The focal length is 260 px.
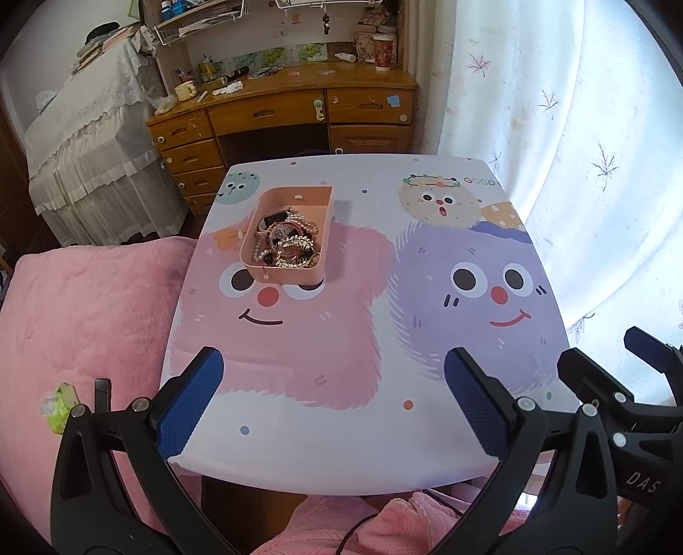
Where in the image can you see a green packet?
[59, 403]

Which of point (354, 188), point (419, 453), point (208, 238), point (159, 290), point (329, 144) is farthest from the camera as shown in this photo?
point (329, 144)

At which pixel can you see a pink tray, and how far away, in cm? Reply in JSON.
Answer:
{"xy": [295, 196], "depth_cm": 48.5}

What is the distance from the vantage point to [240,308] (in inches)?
15.27

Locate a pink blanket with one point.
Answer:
(85, 307)

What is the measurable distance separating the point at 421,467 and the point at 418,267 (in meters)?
0.300

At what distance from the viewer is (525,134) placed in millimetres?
376

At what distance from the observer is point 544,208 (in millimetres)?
366

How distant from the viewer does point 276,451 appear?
10.59 inches

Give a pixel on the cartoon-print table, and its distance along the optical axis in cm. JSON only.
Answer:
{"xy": [363, 435], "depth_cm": 27.9}

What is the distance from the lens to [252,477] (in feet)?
0.810

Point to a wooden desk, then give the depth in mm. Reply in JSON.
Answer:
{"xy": [299, 107], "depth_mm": 885}

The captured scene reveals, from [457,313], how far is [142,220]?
165.6cm

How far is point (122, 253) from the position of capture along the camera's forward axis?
0.660 m

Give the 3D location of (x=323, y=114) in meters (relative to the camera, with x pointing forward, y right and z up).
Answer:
(0.911, -0.047, 0.604)

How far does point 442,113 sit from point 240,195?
623mm

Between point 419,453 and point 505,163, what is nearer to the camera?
point 419,453

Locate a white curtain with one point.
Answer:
(576, 128)

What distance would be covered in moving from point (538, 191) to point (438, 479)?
518mm

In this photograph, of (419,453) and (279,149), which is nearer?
(419,453)

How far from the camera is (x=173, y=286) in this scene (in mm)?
623

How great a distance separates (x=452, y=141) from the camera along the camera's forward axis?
627mm

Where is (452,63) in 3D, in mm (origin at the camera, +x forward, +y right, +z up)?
(477, 303, 532)
